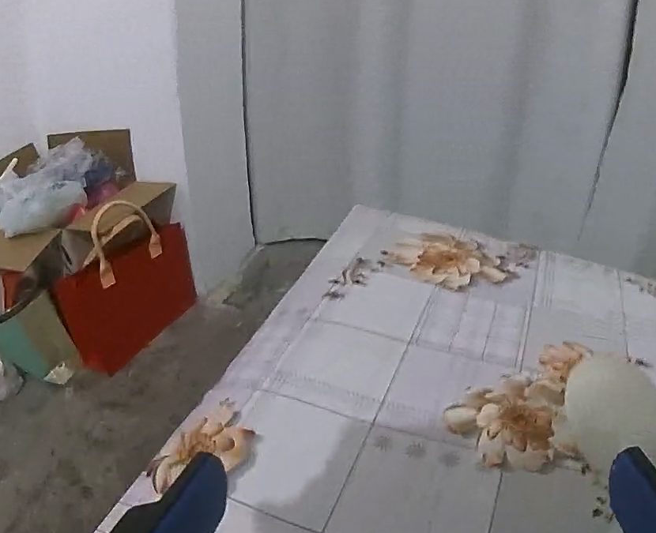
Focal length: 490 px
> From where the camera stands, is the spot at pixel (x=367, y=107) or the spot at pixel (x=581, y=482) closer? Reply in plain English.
It's the spot at pixel (x=581, y=482).
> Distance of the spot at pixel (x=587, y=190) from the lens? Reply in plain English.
Estimated at 1090 mm.
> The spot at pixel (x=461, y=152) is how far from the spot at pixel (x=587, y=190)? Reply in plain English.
Close to 346 mm.
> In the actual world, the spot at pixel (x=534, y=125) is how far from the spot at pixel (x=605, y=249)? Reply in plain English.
Around 386 mm.
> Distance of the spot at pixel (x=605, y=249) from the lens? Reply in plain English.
That's 1141 mm.
